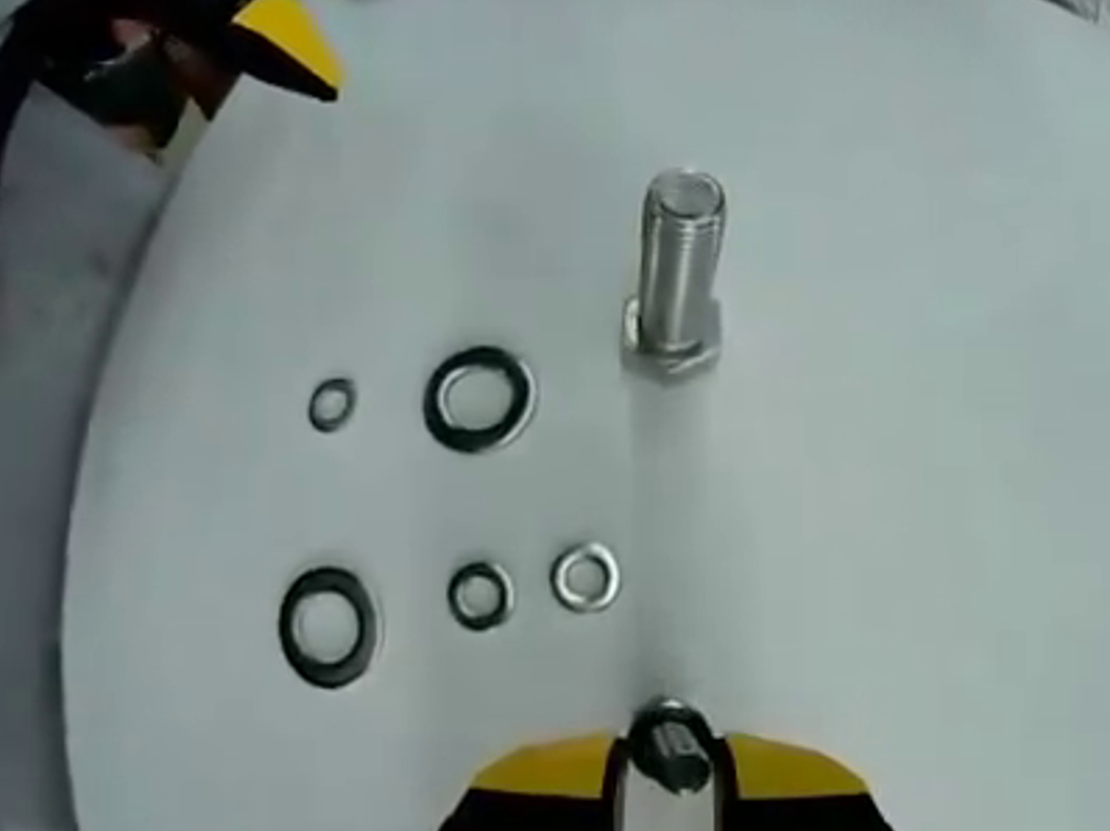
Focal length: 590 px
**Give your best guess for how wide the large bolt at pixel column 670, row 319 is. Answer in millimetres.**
19 millimetres

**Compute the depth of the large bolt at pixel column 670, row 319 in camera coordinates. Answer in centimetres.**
Maybe 15.4 centimetres.

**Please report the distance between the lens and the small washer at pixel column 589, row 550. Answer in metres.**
Roughly 0.161 metres.

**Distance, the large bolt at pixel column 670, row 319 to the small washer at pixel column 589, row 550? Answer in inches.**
Around 2.6 inches.

